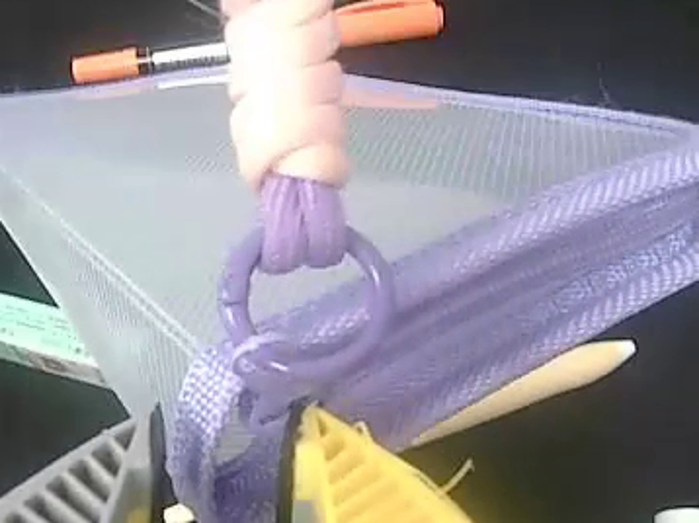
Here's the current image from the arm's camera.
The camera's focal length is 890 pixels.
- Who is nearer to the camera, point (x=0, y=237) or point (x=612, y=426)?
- point (x=612, y=426)
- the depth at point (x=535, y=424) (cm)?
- 27.3 cm
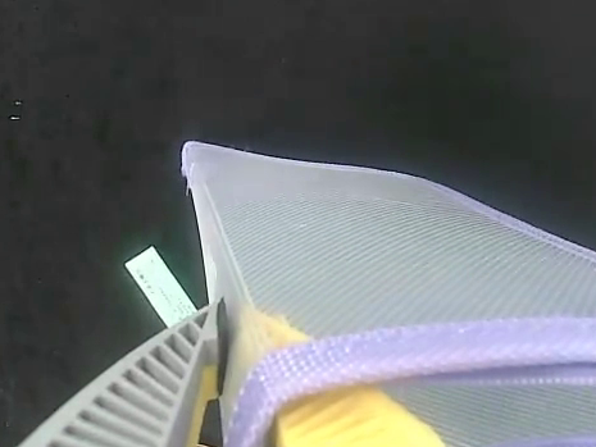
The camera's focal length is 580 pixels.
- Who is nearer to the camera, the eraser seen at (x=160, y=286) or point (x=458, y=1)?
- the eraser seen at (x=160, y=286)
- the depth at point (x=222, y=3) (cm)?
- 31.7 cm
